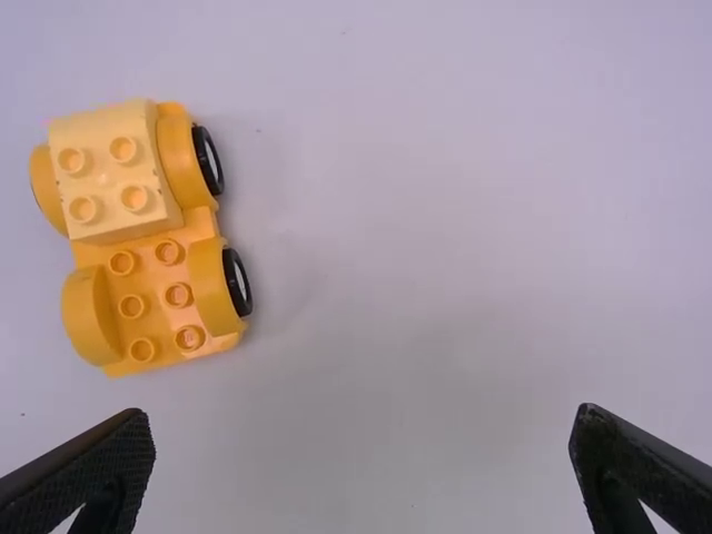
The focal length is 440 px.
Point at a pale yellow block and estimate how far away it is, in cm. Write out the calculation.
Location: (117, 197)
Endpoints: (98, 111), (129, 239)
Span in the image = √((129 − 98)² + (239 − 111)²) = 132 px
Actual span ≈ 4.3 cm
Distance = focal length × actual span / span in the image = 440 × 4.3 / 132 = 14.3 cm
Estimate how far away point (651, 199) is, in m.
0.20
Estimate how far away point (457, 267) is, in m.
0.19
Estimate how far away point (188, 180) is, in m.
0.15
